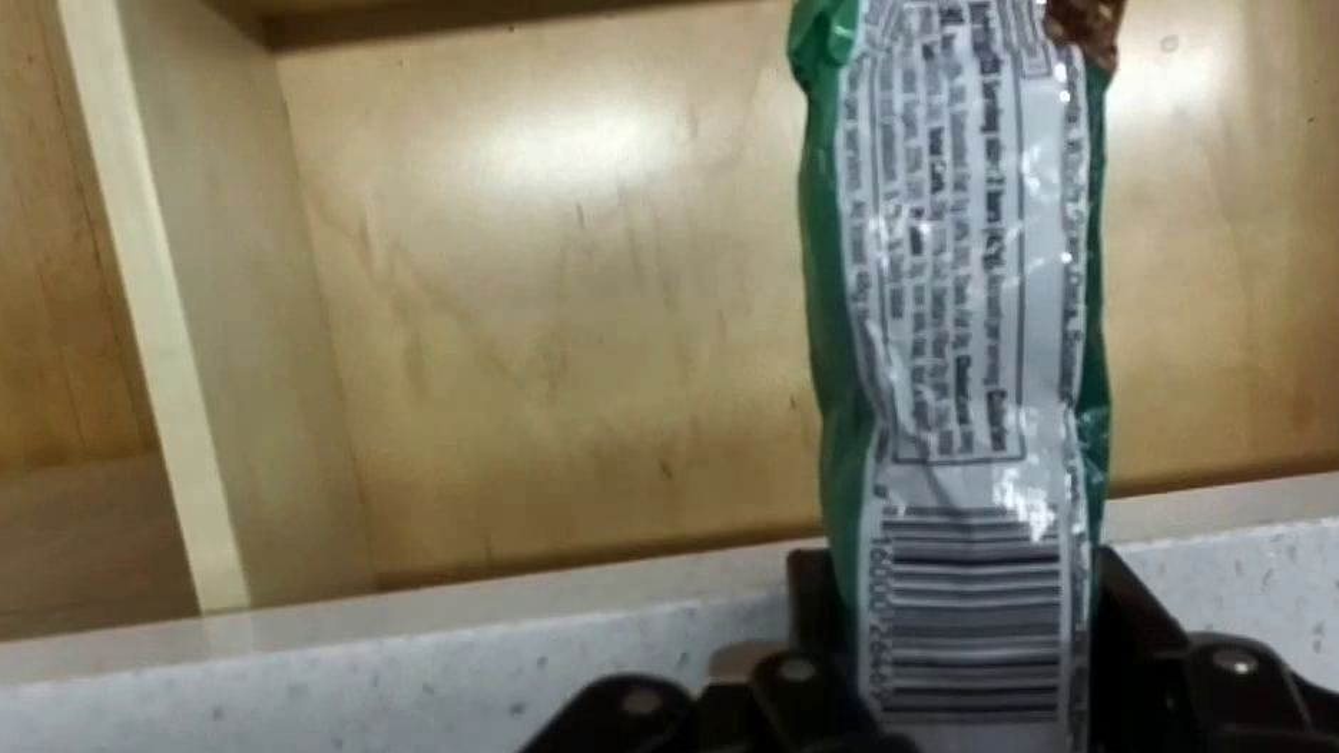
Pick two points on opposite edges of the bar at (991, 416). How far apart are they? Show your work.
Actual size ≈ 3.9 cm
Endpoints: (821, 416), (1107, 416)
Apparent size = 1107 - 821 = 286 px
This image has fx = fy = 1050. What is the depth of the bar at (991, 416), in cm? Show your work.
Distance = focal length · actual size / apparent size = 1050 · 3.9 / 286 = 14.3 cm
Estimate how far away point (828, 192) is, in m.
0.138
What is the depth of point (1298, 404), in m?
0.357
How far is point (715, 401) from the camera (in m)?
0.351
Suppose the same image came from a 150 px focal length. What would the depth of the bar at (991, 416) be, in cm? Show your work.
Distance = focal length · actual size / apparent size = 150 · 3.9 / 286 = 2.0 cm
